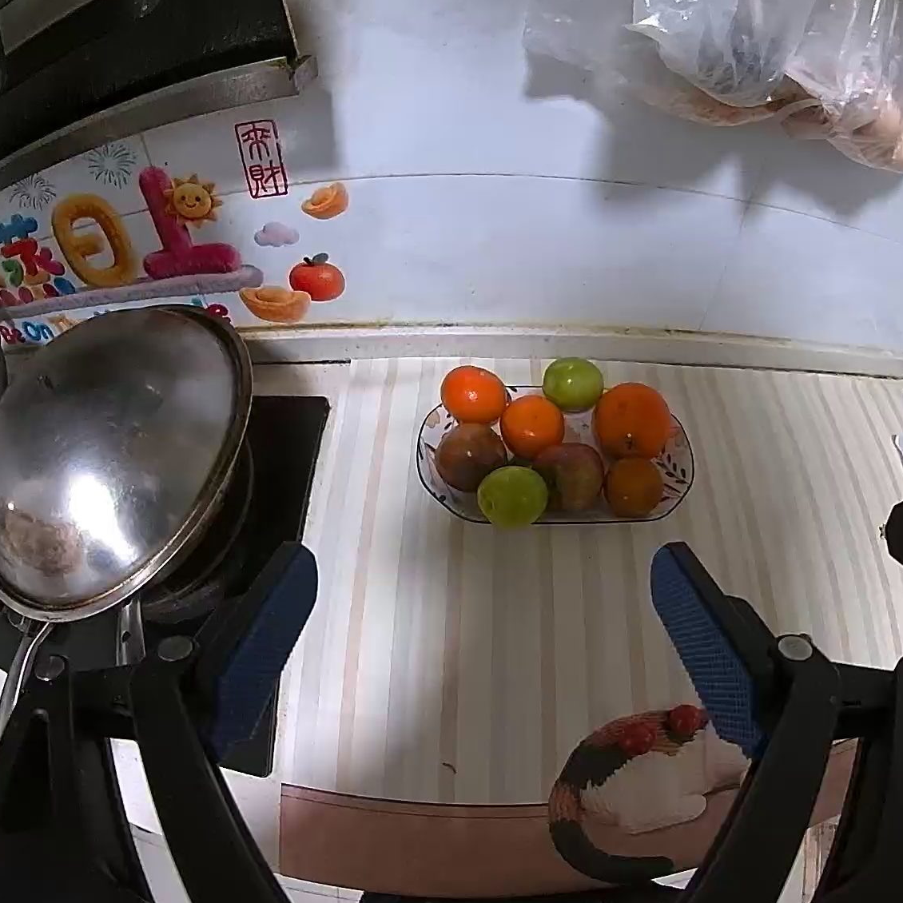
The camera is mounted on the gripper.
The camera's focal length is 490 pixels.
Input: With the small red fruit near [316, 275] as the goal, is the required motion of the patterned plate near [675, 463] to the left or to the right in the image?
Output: left
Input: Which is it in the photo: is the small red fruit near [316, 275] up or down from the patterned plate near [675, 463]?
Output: up
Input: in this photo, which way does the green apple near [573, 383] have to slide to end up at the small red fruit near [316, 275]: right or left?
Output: left
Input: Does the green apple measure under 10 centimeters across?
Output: yep
